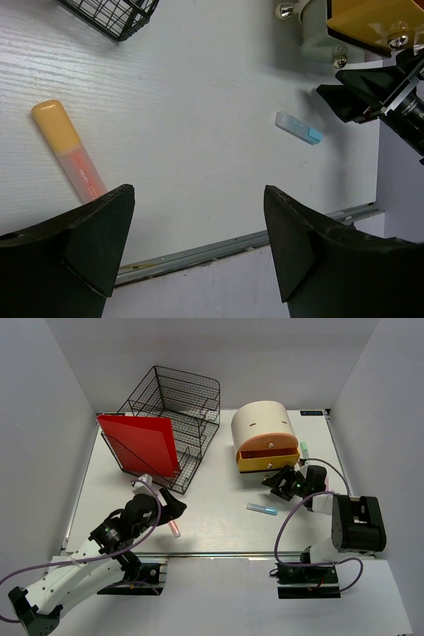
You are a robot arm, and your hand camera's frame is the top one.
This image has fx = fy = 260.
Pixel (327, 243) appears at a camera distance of 68 mm.
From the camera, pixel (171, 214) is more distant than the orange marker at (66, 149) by 85 mm.
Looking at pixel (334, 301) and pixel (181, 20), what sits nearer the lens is pixel (334, 301).
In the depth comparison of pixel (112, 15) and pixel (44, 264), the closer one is pixel (44, 264).
